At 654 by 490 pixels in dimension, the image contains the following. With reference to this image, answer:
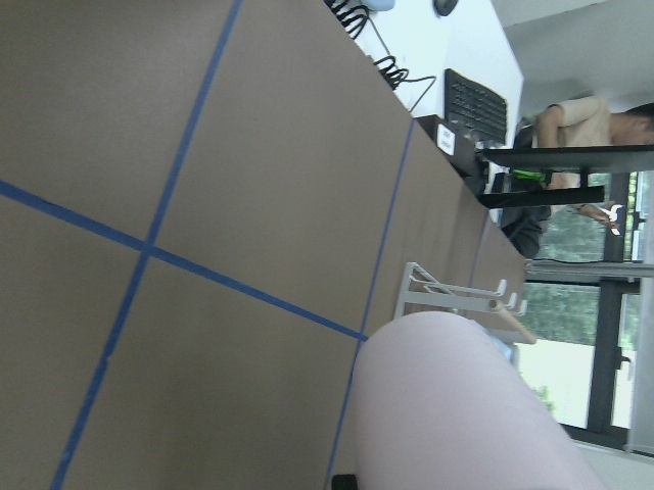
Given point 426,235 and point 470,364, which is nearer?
point 470,364

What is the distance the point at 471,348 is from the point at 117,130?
1.207 ft

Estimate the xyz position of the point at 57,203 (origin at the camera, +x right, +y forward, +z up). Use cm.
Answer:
(-21.8, 38.3, 3.6)

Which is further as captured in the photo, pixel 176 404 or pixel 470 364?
pixel 176 404

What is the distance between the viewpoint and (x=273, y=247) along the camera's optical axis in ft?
1.899

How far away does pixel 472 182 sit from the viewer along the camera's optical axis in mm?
1240

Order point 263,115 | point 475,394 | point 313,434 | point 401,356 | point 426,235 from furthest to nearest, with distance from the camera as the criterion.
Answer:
1. point 426,235
2. point 313,434
3. point 263,115
4. point 401,356
5. point 475,394

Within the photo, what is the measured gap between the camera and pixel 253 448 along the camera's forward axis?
22.08 inches

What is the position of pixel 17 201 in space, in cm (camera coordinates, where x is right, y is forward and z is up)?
(-23.5, 36.0, 3.5)

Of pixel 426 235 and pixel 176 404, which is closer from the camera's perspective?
pixel 176 404

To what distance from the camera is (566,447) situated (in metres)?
0.144

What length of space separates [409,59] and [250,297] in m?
0.727

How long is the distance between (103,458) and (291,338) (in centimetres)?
25.4

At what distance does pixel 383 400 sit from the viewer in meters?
0.169

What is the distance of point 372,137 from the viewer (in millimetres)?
748

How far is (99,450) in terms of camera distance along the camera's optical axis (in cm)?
41.3

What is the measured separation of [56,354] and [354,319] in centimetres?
42.5

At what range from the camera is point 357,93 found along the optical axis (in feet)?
2.335

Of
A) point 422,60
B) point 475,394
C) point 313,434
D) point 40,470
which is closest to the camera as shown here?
point 475,394

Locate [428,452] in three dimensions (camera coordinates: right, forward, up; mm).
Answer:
(30, 142, -61)

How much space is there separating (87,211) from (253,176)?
7.81 inches

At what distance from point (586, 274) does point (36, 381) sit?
1345 millimetres

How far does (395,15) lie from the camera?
0.991 metres
